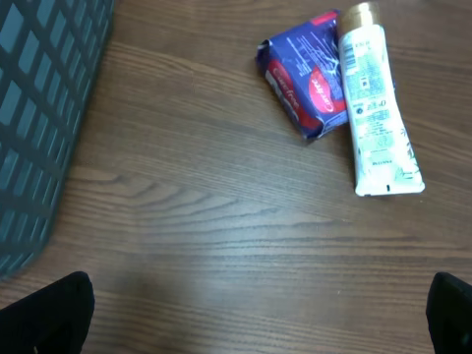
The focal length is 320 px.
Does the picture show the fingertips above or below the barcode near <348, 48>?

Below.

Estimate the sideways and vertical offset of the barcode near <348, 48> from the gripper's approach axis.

Right 4.0 in; up 1.8 in.

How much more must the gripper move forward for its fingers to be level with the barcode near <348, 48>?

Roughly 11.8 in.

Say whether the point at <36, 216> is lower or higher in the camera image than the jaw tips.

Higher.

